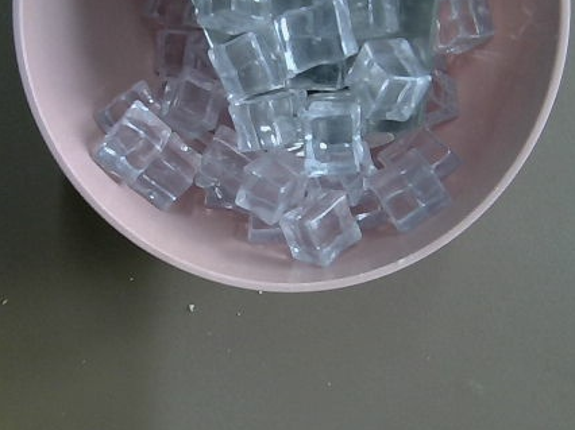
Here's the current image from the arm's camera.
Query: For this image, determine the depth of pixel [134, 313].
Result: I'd say 0.326 m.
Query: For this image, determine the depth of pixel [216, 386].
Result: I'd say 0.333 m.
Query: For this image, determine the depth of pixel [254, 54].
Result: I'd say 0.237 m.
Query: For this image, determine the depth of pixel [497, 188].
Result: I'd say 0.237 m.
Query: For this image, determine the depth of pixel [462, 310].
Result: I'd say 0.340 m.
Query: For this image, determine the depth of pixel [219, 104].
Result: I'd say 0.267 m.
